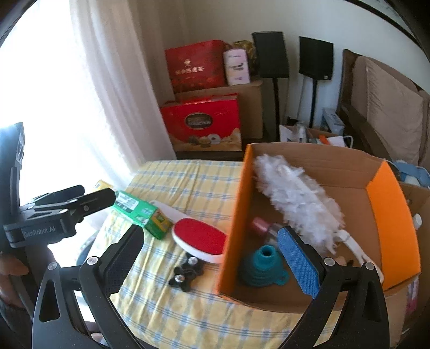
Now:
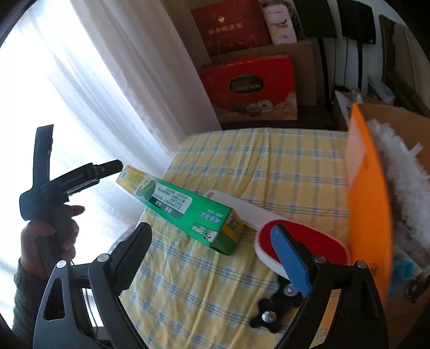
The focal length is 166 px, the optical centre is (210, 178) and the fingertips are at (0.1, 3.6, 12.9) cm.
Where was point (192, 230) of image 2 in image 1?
[136, 219]
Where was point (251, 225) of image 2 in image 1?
[172, 221]
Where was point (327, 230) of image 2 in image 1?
[224, 228]
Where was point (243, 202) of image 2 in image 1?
[172, 208]
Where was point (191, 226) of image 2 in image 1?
[136, 216]
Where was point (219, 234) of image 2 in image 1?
[149, 221]
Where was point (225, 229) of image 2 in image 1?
[154, 220]
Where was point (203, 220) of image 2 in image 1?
[142, 213]
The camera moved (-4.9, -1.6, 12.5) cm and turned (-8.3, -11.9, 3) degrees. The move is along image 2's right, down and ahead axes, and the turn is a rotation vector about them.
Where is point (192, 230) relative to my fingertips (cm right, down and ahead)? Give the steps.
Match in image 1: (136, 219)
Lens distortion: too large to triangulate
Depth ≈ 15.4 cm
Right of the camera ≈ -1.8 cm
Down from the camera ≈ 5.0 cm
Offset = (right, down, depth) - fingertips = (-1.8, 5.0, 15.4) - (0.1, 3.6, 12.9) = (-1.9, 1.4, 2.5) cm
If I closed now, would that point be between the fingertips? no
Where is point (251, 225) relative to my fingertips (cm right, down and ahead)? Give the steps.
Match in image 1: (172, 221)
Lens distortion: too large to triangulate
Depth ≈ 17.5 cm
Right of the camera ≈ 4.6 cm
Down from the camera ≈ 5.3 cm
Offset = (right, down, depth) - fingertips = (4.6, 5.3, 17.5) - (0.1, 3.6, 12.9) = (4.5, 1.7, 4.6) cm
If I closed now, would that point be between the fingertips? no
